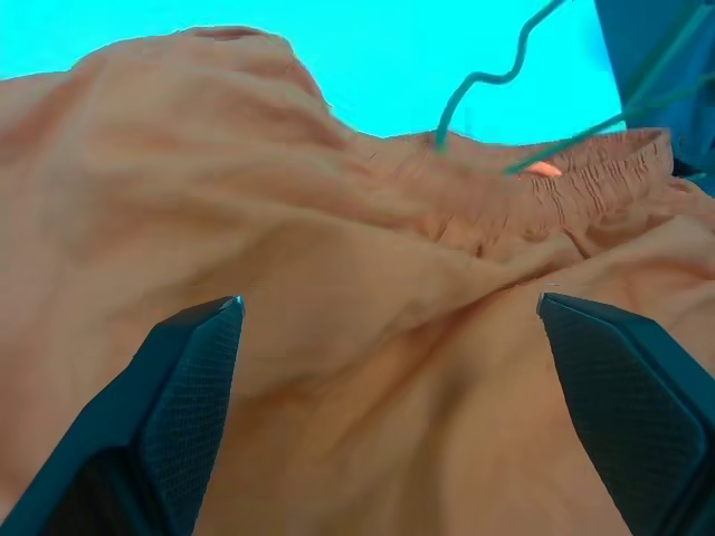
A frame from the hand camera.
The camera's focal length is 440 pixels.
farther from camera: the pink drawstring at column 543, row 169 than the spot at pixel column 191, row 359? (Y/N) Y
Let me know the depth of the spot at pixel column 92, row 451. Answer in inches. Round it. 2 inches
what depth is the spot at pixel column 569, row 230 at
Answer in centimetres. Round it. 20 centimetres
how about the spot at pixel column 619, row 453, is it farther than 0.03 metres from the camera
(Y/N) Y
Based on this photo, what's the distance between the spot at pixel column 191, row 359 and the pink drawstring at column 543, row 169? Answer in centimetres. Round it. 20 centimetres
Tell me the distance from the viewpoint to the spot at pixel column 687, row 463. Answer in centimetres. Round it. 6 centimetres
